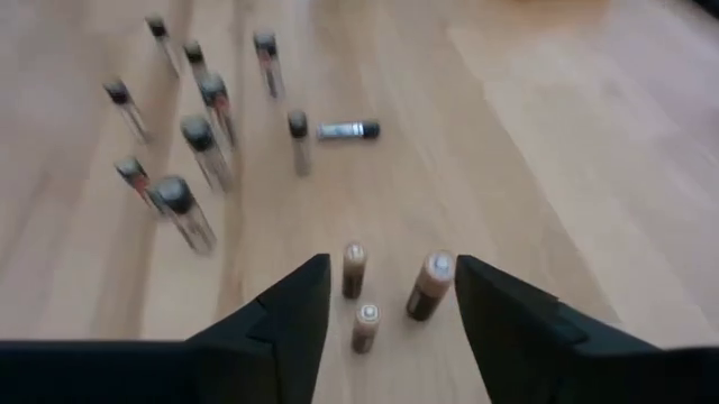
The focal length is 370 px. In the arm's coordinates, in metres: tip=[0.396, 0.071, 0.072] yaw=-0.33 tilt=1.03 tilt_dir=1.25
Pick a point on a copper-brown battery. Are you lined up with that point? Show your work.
Copper-brown battery: pixel (435, 278)
Going straight down, the gripper lands at: (385, 347)
Error right in the picture: about 0.018 m
Error up in the picture: about 0.012 m
Picture right, in the arm's axes = (cos(yaw), sin(yaw)) = (cos(-0.33), sin(-0.33)) = (0.946, -0.324)
Picture up, in the arm's axes = (-sin(yaw), cos(yaw)) = (0.324, 0.946)
Move = error right * picture right + error up * picture up = 0.018 * (0.946, -0.324) + 0.012 * (0.324, 0.946) = (0.021, 0.006) m
Target = tip + move = (0.396, 0.071) + (0.021, 0.006) = (0.417, 0.077) m
Distance to move = sqrt(0.021^2 + 0.006^2) = 0.022 m
Lined up (within 0.02 m)? 0.022 >= 0.02, so no
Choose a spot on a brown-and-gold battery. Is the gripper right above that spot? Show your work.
Brown-and-gold battery: pixel (355, 254)
Going straight down, the gripper lands at: (385, 347)
Error right in the picture: about -0.014 m
Error up in the picture: about 0.025 m
Picture right, in the arm's axes = (cos(yaw), sin(yaw)) = (cos(-0.33), sin(-0.33)) = (0.946, -0.324)
Picture up, in the arm's axes = (-sin(yaw), cos(yaw)) = (0.324, 0.946)
Move = error right * picture right + error up * picture up = -0.014 * (0.946, -0.324) + 0.025 * (0.324, 0.946) = (-0.005, 0.028) m
Target = tip + move = (0.396, 0.071) + (-0.005, 0.028) = (0.391, 0.099) m
Distance to move = sqrt((-0.005)^2 + 0.028^2) = 0.028 m
Lined up (within 0.02 m)? 0.028 >= 0.02, so no
